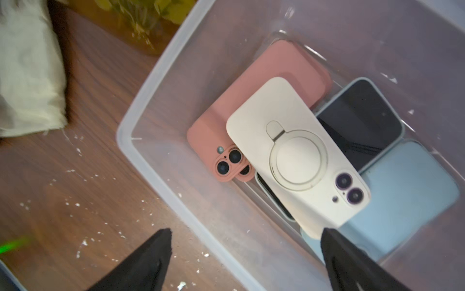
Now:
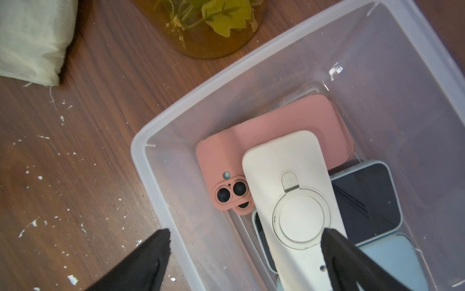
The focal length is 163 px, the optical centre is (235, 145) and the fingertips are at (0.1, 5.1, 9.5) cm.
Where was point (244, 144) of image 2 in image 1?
[225, 115]
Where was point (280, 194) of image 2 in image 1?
[270, 144]
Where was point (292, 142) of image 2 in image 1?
[265, 93]
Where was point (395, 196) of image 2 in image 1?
[387, 105]
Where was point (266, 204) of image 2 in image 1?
[260, 158]
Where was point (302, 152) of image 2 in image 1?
[277, 99]
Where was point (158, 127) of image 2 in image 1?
[136, 117]
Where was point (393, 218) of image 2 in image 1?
[393, 127]
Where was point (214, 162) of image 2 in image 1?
[206, 142]
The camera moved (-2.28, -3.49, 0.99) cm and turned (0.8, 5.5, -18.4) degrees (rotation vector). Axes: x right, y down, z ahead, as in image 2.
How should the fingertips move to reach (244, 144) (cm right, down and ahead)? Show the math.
In image 1: (225, 115)
Lens distortion: small
With the camera's turn undone = (225, 115) rotated by (-0.8, -5.5, 18.4) degrees = (219, 113)
Disparity in y = 113 − 144 = -31 px
Pixels from centre = 113 − 145 = -32 px
Depth = (focal length × move down − pixels from centre × move ahead) / disparity = (163 × (-3.49) − (-32) × 0.99) / (-31) = (-568.87 − (-31.68)) / (-31) = -537.19 / (-31) = 17.3 cm
Right of the camera = (x − centre x) × depth / focal length = (244 − 235) × 17.3 / 163 = 1.0 cm
Down from the camera = (y − centre y) × depth / focal length = (144 − 145) × 17.3 / 163 = -0.1 cm
From the fingertips = (right, down, depth) − fingertips = (1.0, -0.1, 17.3) − (0.1, 5.1, 9.5) = (0.9, -5.2, 7.8) cm
Between the fingers? no
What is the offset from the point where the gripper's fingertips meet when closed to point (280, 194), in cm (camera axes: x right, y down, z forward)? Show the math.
In image 1: (270, 144)
Lens distortion: small, but non-square pixels can throw off triangulation
Depth ≈ 15.7 cm
Right of the camera ≈ 4.3 cm
Down from the camera ≈ 4.3 cm
From the fingertips = (right, down, depth) − fingertips = (4.3, 4.3, 15.7) − (0.1, 5.1, 9.5) = (4.2, -0.8, 6.2) cm
Between the fingers? no
